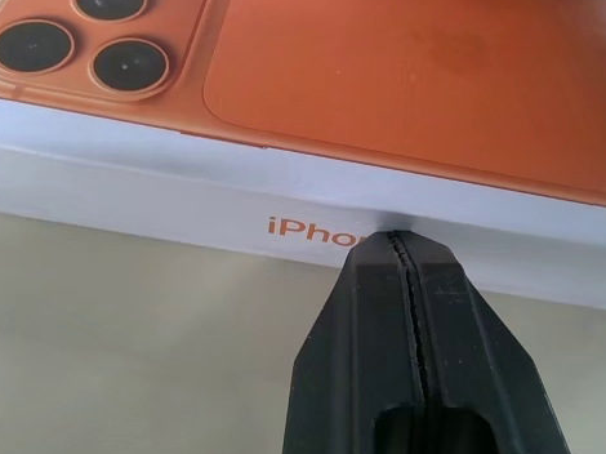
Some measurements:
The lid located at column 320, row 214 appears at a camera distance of 0.092 m.
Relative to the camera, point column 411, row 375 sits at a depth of 0.060 m.
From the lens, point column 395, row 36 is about 0.108 m away.
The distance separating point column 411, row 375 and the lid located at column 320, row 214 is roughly 0.039 m.
